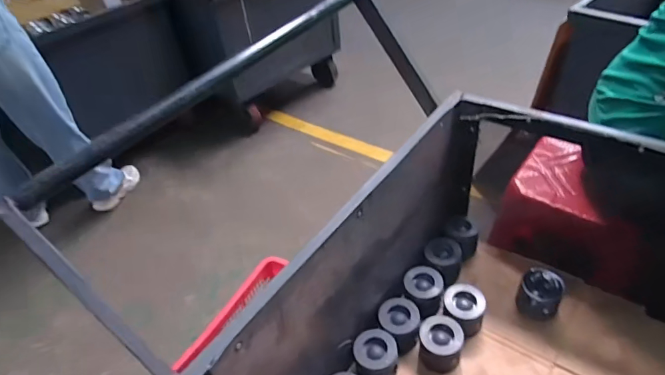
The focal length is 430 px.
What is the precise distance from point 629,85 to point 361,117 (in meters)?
1.606

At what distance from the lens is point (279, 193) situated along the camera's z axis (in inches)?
64.37

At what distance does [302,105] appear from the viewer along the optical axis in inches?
95.83

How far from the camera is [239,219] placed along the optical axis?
1.552 metres

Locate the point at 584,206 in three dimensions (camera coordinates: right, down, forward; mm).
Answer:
(569, 43, 984)

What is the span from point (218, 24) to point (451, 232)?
1240 millimetres

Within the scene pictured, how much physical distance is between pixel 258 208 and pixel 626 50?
1.172 metres

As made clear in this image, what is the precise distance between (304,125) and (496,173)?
2.886 feet

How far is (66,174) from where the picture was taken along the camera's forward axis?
57.4cm

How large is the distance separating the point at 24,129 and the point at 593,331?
5.569 ft

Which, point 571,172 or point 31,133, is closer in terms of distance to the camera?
point 571,172

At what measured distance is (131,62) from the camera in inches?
76.67

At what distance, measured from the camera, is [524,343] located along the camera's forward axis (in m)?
0.899

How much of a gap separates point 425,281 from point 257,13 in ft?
4.447

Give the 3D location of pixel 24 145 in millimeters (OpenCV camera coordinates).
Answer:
(-1105, -149, 1558)

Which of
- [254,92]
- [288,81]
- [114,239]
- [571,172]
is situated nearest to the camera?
[571,172]

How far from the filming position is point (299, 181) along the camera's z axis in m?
1.667

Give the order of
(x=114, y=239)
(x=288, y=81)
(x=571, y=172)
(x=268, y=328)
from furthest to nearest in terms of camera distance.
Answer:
(x=288, y=81) > (x=114, y=239) > (x=571, y=172) > (x=268, y=328)

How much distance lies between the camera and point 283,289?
2.027ft

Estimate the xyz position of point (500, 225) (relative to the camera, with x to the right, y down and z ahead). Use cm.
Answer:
(44.2, 10.1, 114.3)

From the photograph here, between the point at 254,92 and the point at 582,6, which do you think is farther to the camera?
the point at 254,92

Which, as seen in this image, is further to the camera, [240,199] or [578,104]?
[240,199]

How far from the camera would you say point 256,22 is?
181.5 cm
